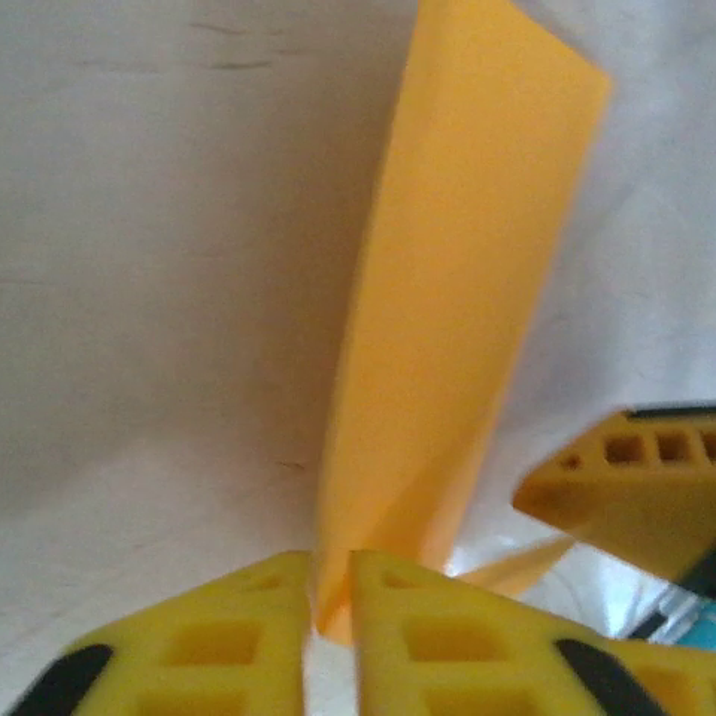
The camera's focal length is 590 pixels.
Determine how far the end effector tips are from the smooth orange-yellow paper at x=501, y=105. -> Around 10.0 cm to the smooth orange-yellow paper at x=501, y=105.
